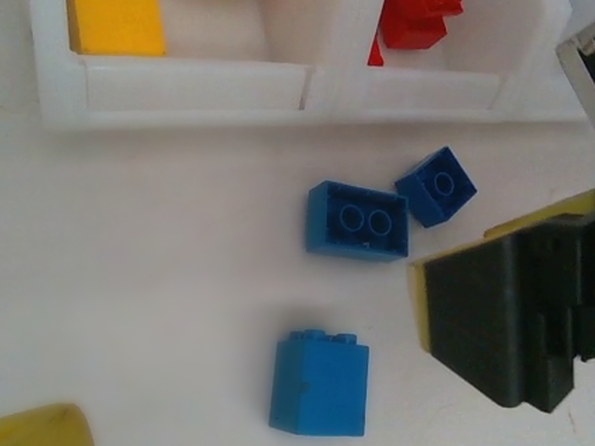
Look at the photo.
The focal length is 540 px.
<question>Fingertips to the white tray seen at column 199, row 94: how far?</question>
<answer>Around 16.5 centimetres.</answer>
